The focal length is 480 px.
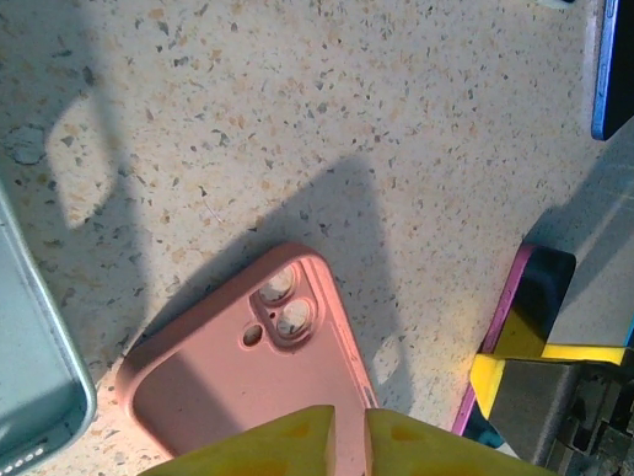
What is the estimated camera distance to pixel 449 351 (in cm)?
25.9

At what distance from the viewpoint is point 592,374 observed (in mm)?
224

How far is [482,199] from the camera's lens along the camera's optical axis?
23.6 cm

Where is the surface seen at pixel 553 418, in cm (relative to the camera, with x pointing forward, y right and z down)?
(22.7, 11.7, 9.0)

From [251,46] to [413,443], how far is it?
0.355ft

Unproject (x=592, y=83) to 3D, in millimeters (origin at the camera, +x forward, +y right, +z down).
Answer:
(282, 167, -94)

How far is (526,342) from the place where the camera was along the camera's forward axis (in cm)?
30.0

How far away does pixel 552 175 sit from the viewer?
283 millimetres

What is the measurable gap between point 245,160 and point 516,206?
180 millimetres

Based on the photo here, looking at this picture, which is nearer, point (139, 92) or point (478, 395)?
point (139, 92)

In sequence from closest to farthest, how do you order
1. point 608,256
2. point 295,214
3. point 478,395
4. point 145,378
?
point 145,378 → point 295,214 → point 478,395 → point 608,256

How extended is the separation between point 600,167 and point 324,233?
26.2cm

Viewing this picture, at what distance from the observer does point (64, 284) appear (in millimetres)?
118

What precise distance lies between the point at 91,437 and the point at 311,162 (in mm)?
103

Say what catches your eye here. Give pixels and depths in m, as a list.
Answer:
- pink silicone phone case (220,388): 0.156 m

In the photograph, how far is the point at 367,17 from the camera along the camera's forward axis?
15.6cm

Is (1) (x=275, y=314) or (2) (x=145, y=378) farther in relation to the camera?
(1) (x=275, y=314)

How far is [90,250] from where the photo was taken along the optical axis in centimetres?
12.0
